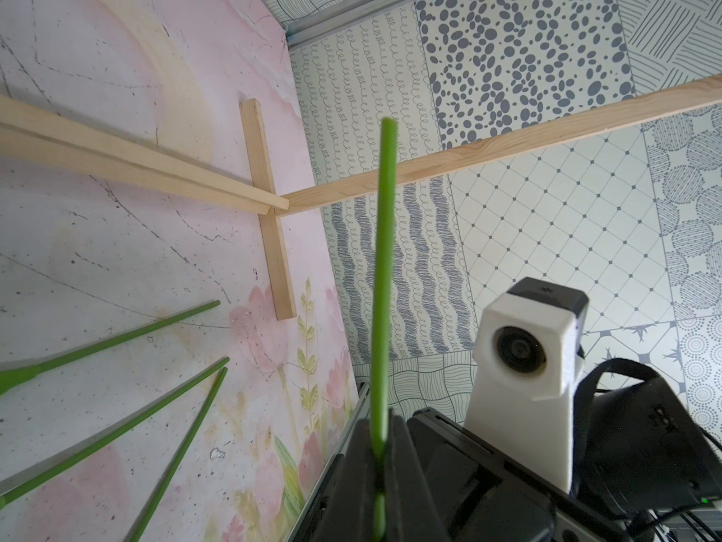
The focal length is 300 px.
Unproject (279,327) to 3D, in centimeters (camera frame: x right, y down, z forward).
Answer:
(-10.5, 6.8, 40.3)

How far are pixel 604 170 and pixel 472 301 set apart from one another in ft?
1.077

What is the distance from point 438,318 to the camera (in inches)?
25.36

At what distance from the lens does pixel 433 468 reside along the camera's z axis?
13.5cm

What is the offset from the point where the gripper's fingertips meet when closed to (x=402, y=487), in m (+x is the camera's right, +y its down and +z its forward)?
(0.004, -0.003, -0.028)

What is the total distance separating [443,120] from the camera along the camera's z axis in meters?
0.601

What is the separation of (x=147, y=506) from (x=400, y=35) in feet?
2.475

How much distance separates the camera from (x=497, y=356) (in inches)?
4.98

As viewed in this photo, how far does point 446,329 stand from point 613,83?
1.721ft

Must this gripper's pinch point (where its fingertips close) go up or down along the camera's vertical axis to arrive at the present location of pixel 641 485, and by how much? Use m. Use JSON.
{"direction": "down", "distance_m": 0.058}

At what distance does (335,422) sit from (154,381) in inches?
12.89

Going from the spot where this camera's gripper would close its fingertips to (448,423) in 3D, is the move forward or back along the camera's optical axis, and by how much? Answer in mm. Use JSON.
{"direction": "forward", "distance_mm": 69}

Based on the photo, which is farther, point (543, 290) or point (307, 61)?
point (307, 61)

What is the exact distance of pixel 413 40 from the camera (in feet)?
1.985

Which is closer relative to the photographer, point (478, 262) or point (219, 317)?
point (219, 317)

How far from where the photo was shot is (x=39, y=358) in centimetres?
18.0

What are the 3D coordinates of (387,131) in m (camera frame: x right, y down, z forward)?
(0.007, -0.031, 0.072)

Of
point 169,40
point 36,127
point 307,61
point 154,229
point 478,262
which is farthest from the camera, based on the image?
point 307,61

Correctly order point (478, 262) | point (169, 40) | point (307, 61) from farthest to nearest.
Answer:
1. point (307, 61)
2. point (478, 262)
3. point (169, 40)

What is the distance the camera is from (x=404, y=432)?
3.38 inches

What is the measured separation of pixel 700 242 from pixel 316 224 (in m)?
0.682

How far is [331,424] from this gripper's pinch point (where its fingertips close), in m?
0.441

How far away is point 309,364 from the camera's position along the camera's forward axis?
46.3cm

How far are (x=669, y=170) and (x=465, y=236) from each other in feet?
1.176

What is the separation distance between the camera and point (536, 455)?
13.8cm

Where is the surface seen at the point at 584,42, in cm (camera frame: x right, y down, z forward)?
(40.6, -38.9, 52.0)

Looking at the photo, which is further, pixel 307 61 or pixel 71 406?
pixel 307 61
